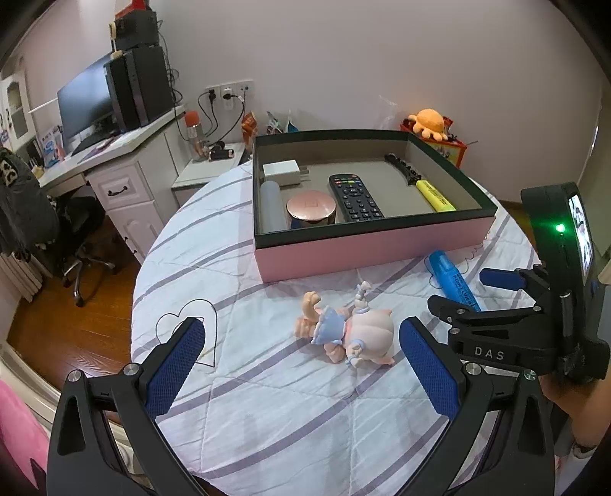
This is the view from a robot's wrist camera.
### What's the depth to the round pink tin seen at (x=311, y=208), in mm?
208 mm

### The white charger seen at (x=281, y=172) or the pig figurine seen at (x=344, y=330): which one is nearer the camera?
the pig figurine

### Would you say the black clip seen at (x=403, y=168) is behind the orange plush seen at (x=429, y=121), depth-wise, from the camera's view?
no

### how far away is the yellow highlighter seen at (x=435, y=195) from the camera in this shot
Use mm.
284 mm

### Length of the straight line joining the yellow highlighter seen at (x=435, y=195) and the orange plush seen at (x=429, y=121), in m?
0.909 m

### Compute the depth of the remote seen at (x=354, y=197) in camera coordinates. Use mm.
279 mm

